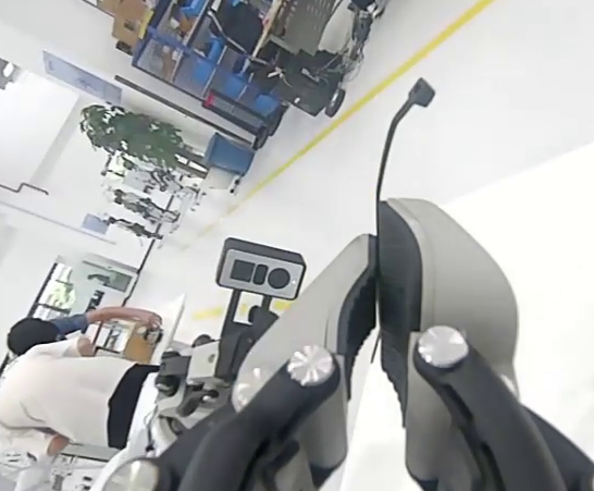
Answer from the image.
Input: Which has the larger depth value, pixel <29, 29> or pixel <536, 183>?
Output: Pixel <29, 29>
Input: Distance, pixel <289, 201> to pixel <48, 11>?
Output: Around 9.7 feet
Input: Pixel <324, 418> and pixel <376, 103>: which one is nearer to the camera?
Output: Pixel <324, 418>
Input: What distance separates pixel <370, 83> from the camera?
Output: Around 10.7 feet
